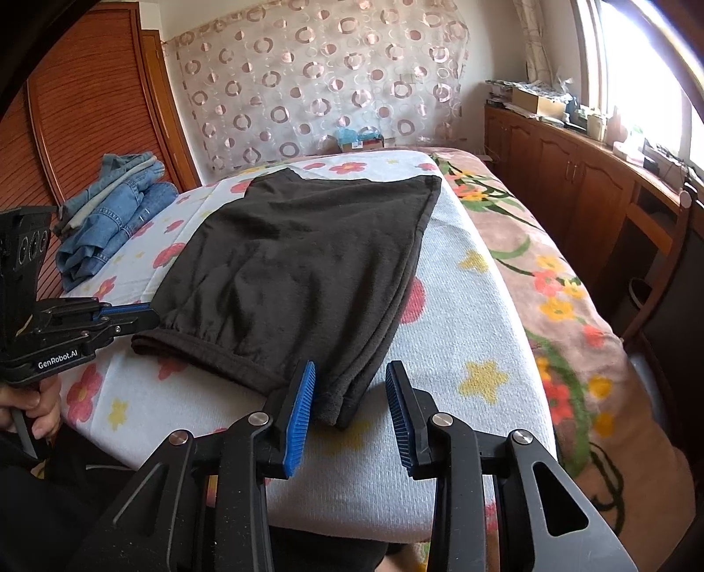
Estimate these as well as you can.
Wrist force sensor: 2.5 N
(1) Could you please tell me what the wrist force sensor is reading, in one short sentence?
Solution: The wrist force sensor reads 2.5 N.
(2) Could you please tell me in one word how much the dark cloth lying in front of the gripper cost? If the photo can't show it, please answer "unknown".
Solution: Unknown
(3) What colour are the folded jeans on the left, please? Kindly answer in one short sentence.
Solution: The folded jeans are blue.
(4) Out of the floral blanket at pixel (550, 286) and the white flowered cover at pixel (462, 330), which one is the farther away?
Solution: The floral blanket
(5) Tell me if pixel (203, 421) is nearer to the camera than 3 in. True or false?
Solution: False
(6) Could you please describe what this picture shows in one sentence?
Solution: A gripper is positioned over a piece of dark fabric laid on a flower-patterned cover in a room, with folded clothes and a second gripper held by a hand on the left, and wooden cabinets by a window on the right.
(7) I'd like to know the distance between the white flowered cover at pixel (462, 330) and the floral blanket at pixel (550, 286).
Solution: About 17.3 in
